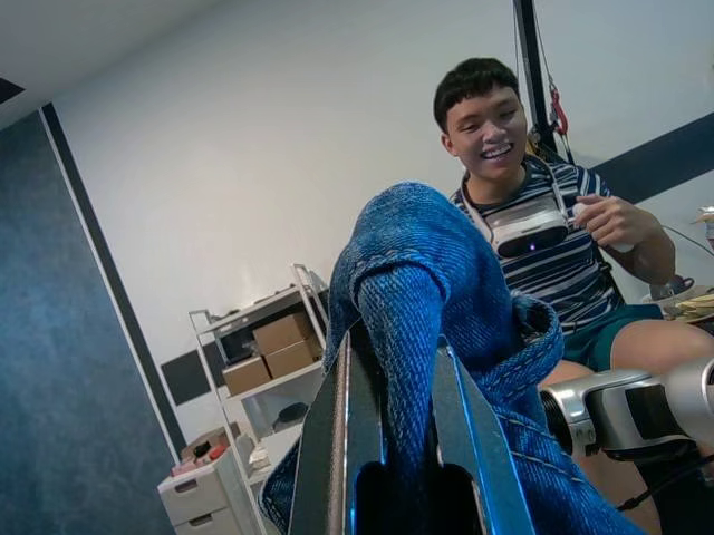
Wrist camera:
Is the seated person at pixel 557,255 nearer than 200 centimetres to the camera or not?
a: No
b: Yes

b

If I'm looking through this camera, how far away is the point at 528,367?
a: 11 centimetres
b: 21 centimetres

a

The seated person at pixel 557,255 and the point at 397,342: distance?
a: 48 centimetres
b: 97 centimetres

b

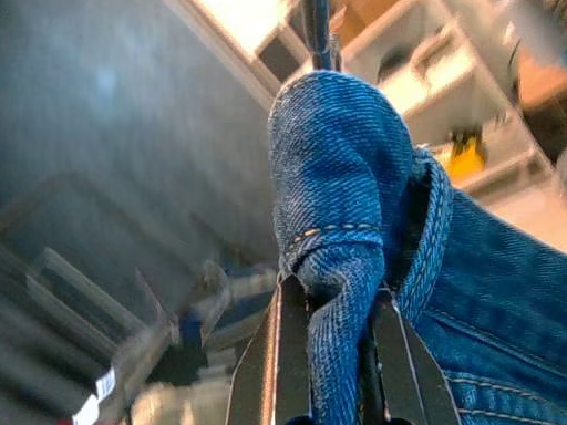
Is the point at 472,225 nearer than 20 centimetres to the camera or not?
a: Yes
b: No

a

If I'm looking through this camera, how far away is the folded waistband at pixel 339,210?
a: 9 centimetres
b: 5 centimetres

a

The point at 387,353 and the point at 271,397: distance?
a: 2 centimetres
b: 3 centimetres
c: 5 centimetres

a

